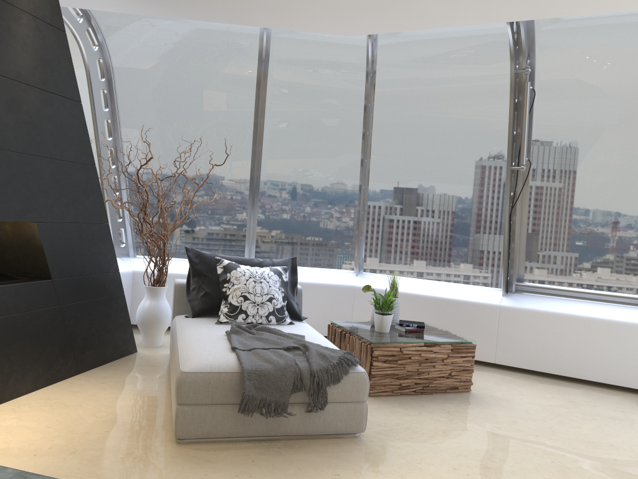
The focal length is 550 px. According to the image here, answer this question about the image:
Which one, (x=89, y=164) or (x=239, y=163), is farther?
(x=239, y=163)

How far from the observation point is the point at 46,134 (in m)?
3.69

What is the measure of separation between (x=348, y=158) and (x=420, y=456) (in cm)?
367

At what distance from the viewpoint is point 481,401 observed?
170 inches

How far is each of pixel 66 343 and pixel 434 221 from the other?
12.5 feet

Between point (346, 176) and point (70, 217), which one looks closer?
point (70, 217)

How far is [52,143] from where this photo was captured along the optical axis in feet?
12.3

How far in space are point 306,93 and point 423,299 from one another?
98.4 inches

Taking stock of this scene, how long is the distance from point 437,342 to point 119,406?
2403 millimetres

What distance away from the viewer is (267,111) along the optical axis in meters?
5.94

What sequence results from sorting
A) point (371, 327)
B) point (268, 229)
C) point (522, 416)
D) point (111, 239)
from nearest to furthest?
1. point (522, 416)
2. point (111, 239)
3. point (371, 327)
4. point (268, 229)

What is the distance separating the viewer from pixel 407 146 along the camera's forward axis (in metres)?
5.92

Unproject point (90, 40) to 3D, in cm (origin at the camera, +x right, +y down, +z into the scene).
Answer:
(-225, -195, 543)

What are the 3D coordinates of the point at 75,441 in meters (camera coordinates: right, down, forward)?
(-1.34, 1.11, 3.04)

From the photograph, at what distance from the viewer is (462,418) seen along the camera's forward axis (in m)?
3.90

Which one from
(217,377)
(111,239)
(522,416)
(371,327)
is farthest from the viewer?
(371,327)

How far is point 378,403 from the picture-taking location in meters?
4.10

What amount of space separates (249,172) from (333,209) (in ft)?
3.41

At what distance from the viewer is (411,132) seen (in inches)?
230

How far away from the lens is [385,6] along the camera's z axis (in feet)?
13.2

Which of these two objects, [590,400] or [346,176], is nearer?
[590,400]

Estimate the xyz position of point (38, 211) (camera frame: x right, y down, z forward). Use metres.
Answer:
(-1.87, -0.19, 3.68)

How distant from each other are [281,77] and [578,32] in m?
2.83
